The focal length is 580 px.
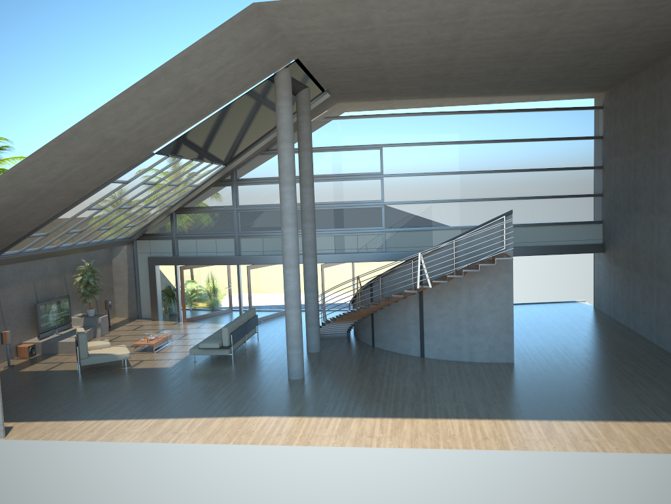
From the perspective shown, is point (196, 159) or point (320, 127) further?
point (320, 127)

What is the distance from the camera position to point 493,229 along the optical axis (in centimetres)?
1362

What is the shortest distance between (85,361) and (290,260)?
5843 mm

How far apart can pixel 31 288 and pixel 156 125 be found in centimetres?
822

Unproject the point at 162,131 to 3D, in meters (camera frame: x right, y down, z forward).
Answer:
(-3.64, -2.54, 12.26)

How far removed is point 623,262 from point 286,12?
12.9m

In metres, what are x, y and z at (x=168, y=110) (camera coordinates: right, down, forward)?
(-3.25, -2.75, 11.33)

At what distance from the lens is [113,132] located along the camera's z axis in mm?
10827

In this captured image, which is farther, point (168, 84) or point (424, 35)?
point (424, 35)

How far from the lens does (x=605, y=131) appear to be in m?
18.7

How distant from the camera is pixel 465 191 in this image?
745 inches

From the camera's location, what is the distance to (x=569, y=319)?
1838 cm

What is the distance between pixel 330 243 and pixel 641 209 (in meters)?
9.20

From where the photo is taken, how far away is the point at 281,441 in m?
9.80

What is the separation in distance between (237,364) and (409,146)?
8.94 m

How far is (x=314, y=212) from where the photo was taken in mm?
15282

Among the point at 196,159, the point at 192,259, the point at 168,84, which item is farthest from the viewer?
the point at 192,259

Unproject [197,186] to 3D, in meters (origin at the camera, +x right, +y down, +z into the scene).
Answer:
(-4.41, -2.08, 18.57)

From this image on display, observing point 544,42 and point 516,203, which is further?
point 516,203

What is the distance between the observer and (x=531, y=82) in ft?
53.9

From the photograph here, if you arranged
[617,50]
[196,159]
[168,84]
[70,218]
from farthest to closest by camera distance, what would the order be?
[196,159], [70,218], [617,50], [168,84]

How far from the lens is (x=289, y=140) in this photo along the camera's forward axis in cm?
1277

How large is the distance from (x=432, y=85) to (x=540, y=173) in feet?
17.1
